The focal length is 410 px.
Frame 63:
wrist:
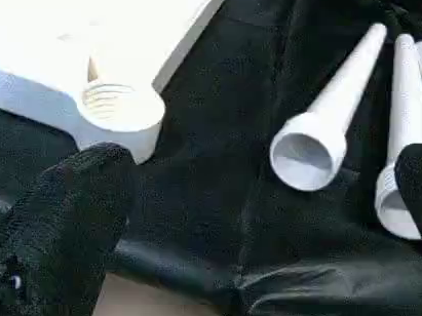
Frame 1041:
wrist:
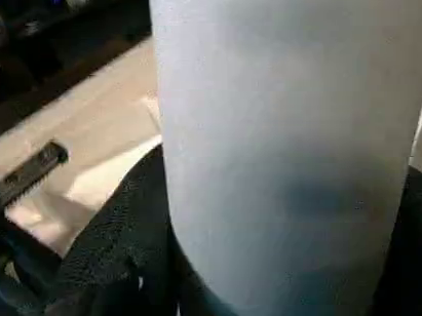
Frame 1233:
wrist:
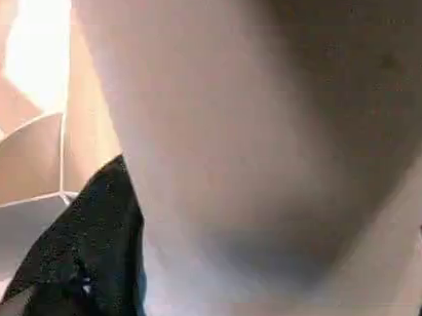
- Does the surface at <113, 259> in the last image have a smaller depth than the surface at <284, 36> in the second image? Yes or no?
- No
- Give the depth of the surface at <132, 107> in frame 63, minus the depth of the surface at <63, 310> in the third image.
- 226mm
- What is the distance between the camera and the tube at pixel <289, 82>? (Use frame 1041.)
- About 54mm
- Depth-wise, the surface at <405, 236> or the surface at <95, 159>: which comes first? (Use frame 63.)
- The surface at <95, 159>
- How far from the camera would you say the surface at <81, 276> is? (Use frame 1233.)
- About 66mm
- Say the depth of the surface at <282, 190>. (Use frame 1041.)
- About 62mm
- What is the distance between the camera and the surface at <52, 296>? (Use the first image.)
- About 68mm
